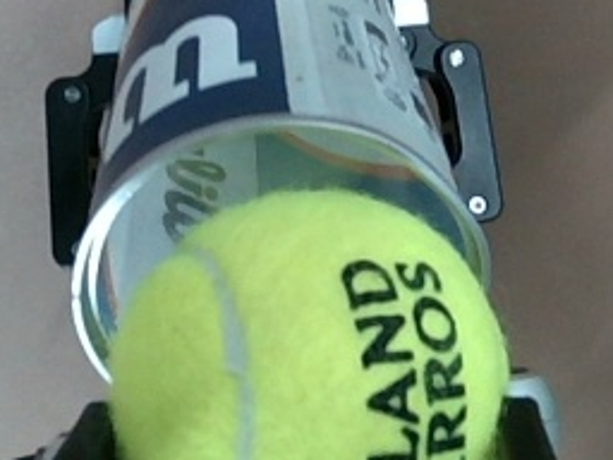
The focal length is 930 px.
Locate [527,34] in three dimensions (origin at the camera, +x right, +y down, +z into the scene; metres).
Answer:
(0.092, -0.080, 0.372)

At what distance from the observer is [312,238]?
13.7 centimetres

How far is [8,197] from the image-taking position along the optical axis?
39.8 cm

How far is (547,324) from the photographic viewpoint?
0.48 meters

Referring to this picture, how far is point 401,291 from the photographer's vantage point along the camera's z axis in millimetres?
132

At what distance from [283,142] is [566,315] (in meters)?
0.33

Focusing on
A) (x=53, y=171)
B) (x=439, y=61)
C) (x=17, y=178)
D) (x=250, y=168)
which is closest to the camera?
(x=250, y=168)

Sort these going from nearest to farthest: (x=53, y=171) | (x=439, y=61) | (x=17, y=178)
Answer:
(x=53, y=171) → (x=439, y=61) → (x=17, y=178)

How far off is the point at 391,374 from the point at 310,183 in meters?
0.06

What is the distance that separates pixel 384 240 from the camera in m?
0.14

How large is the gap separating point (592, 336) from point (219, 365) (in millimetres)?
390

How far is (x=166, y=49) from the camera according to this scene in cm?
18.2

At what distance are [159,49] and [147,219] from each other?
0.03 m

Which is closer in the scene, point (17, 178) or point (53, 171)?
point (53, 171)

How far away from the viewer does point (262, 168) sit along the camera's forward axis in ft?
0.60

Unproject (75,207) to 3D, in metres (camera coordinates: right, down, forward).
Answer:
(-0.063, -0.007, 0.259)

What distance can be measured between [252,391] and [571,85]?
30.0 centimetres

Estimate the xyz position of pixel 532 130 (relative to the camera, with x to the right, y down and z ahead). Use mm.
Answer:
(100, -44, 402)

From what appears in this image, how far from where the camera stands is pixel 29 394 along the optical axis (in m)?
0.47

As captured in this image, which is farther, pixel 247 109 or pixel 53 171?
pixel 53 171

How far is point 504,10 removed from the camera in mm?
365

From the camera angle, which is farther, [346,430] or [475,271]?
[475,271]

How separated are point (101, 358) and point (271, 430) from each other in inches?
2.74
